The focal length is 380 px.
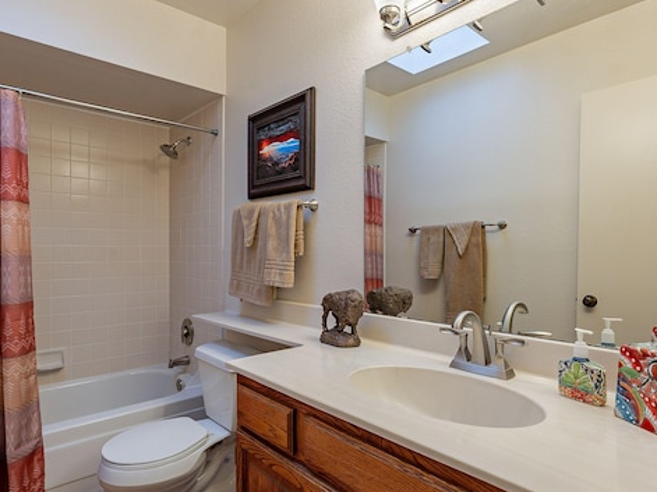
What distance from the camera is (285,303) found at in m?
1.80

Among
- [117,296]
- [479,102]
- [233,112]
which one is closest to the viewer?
[479,102]

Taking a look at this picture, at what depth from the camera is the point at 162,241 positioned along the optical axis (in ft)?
9.28

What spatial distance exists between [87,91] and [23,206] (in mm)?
932

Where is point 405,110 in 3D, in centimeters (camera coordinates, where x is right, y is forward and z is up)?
(27, 140, 49)

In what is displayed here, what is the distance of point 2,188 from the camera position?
1568 millimetres

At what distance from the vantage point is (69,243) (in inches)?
95.2

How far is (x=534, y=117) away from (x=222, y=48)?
1852 millimetres

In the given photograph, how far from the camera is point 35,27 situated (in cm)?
164

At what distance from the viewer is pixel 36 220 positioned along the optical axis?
2.30 meters

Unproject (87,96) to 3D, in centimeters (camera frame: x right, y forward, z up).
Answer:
(-149, 228, 92)

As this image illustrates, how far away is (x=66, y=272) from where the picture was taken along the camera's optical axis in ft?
7.87

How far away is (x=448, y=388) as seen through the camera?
106cm

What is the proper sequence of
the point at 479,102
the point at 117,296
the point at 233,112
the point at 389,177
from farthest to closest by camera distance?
1. the point at 117,296
2. the point at 233,112
3. the point at 389,177
4. the point at 479,102

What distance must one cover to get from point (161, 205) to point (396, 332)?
7.20ft

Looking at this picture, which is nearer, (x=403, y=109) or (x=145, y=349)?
(x=403, y=109)

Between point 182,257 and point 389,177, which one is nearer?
point 389,177

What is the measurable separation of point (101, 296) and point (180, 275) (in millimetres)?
543

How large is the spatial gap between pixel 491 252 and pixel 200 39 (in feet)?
6.51

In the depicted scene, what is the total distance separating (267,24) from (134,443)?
2028 millimetres

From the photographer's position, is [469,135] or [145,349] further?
[145,349]

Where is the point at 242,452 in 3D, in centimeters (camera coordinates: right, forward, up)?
(-27, 113, -63)

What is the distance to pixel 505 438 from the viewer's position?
0.70 meters
